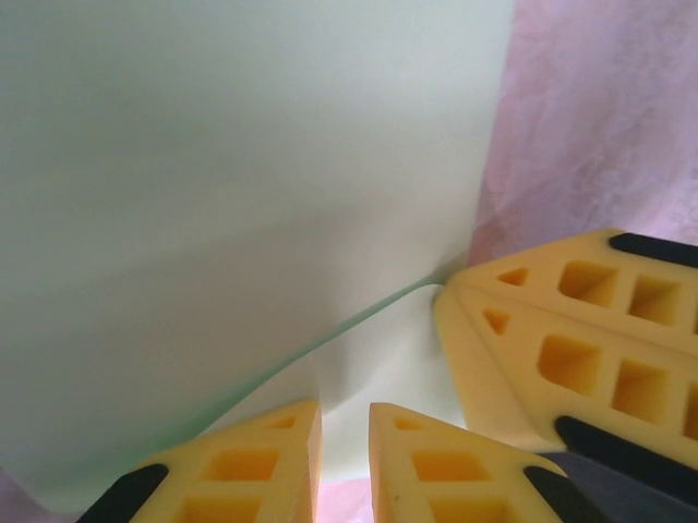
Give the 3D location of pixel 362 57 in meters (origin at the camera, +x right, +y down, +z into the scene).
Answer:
(0.003, -0.032, 0.066)

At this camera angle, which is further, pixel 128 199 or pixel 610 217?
pixel 610 217

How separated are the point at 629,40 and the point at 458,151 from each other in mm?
64

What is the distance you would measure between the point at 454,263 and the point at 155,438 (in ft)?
0.24

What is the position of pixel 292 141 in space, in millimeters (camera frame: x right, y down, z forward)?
(-8, -19, 66)

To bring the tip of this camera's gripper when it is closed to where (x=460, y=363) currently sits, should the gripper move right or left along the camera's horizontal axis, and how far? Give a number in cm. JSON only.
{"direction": "right", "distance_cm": 2.5}

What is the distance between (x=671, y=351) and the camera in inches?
2.83

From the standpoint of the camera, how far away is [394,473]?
62 mm

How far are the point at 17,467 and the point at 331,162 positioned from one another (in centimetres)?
6.6

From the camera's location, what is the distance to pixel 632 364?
0.240ft

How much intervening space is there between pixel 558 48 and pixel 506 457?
85mm

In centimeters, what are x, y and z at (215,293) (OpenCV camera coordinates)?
(-2.1, 0.5, 7.0)

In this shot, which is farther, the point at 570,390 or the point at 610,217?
the point at 610,217

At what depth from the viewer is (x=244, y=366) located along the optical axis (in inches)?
3.16

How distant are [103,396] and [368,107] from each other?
62 mm

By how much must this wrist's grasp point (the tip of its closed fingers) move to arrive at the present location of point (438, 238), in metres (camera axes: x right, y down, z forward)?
(0.021, -0.040, 0.004)

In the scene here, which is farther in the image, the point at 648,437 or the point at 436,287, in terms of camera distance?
the point at 436,287

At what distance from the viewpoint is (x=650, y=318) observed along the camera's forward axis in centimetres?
8.2

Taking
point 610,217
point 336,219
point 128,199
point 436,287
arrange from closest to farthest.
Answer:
point 128,199
point 336,219
point 436,287
point 610,217

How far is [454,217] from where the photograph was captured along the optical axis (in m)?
0.10

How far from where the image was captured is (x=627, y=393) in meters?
0.07

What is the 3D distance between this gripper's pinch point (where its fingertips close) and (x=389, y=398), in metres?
0.02

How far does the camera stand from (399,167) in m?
0.08

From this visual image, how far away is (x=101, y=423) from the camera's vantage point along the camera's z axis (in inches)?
2.65

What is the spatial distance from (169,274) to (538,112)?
88mm

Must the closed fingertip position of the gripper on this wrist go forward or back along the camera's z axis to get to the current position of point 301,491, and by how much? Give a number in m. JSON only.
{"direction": "back", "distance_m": 0.032}

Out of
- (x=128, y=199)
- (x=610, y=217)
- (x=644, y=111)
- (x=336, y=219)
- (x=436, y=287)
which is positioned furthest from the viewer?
(x=610, y=217)
